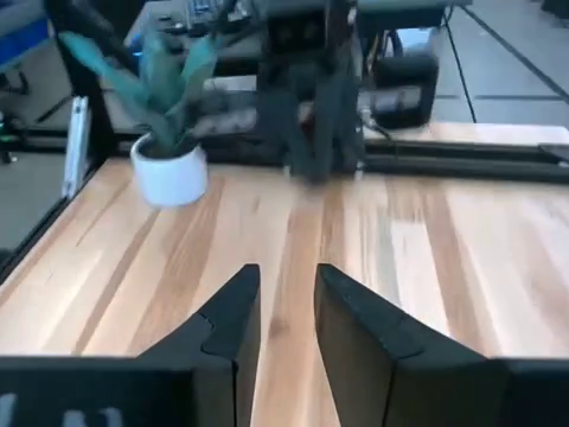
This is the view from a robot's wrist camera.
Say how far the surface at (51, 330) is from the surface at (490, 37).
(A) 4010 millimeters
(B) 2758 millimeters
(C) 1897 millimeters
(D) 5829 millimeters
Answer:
(A)
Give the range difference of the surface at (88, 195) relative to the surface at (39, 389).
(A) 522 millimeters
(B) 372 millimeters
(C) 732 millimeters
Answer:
(A)
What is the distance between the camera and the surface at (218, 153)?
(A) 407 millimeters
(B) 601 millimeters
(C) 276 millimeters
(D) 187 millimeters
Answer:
(B)
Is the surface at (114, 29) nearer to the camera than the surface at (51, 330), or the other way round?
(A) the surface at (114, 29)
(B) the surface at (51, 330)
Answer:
(B)
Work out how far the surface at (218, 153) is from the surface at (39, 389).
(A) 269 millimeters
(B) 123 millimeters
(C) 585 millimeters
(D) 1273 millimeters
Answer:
(C)
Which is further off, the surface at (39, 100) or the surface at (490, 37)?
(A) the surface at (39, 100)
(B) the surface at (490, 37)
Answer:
(B)
